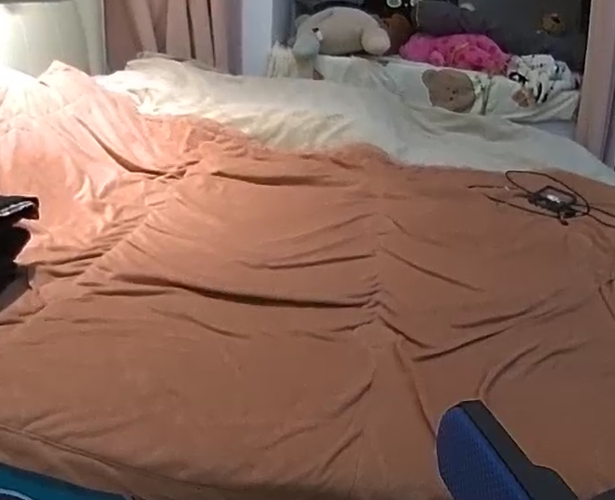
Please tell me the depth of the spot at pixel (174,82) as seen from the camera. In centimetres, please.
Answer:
148.3 centimetres
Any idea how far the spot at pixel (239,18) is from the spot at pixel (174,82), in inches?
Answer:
21.4 inches
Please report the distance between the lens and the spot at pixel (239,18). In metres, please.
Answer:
1.876 metres
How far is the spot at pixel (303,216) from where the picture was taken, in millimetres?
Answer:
965 millimetres
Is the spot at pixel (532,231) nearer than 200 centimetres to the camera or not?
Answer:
yes
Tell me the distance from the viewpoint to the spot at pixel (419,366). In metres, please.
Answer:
0.592 metres
